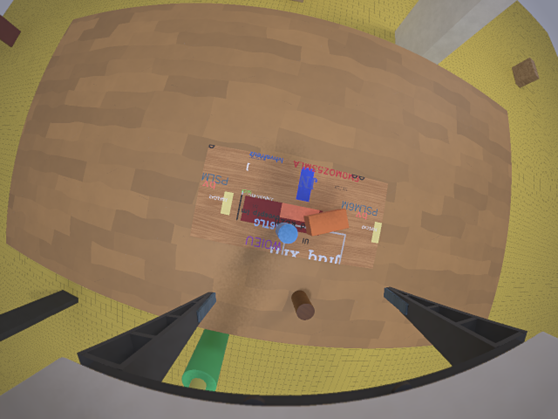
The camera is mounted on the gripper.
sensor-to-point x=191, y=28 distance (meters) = 0.495
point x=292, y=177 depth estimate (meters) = 0.507
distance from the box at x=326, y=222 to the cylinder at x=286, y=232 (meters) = 0.087
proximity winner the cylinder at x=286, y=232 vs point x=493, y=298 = cylinder at x=286, y=232
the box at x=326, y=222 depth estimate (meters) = 0.456
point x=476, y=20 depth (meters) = 0.522
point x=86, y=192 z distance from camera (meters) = 0.471
